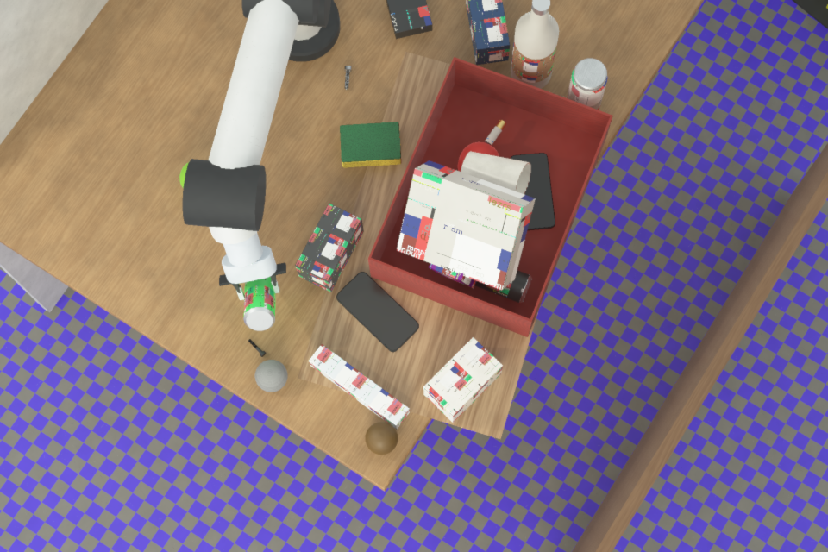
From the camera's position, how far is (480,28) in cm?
286.8

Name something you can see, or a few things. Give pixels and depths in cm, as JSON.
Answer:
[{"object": "cup", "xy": [498, 171], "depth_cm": 272.0}]

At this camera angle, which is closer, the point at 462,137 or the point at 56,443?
the point at 462,137

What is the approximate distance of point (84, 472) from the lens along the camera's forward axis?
3.523 m

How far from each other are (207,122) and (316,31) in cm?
26.1

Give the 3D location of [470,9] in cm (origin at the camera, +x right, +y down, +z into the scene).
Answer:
(10.3, -48.4, 287.8)

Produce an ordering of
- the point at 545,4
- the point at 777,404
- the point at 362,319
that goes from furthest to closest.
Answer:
the point at 777,404 > the point at 362,319 > the point at 545,4

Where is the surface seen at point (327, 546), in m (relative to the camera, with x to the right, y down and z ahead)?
(-0.190, 0.594, 3.472)

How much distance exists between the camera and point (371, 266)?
9.027ft

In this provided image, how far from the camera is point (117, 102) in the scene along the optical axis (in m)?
2.922

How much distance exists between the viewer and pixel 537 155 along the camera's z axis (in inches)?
112.97

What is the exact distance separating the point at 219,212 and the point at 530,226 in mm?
600

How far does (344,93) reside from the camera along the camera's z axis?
2.919m

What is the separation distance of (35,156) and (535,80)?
92.3 centimetres

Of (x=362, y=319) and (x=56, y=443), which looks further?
(x=56, y=443)

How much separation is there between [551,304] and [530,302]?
2.631 feet

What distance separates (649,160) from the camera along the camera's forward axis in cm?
368.7

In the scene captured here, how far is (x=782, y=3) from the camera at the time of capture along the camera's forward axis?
3.783 meters
